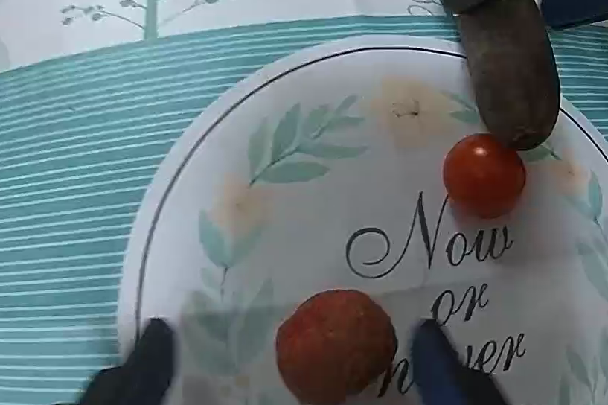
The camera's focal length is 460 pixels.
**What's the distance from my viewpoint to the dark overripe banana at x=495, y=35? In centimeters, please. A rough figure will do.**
It's about 13 centimeters away.

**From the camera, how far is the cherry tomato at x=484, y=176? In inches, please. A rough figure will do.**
5 inches from the camera.

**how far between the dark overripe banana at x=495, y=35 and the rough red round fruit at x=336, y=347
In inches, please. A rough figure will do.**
~4 inches

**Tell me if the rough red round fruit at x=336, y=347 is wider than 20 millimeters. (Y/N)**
Y

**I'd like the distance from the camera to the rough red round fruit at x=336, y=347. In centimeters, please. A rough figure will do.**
Roughly 11 centimeters.

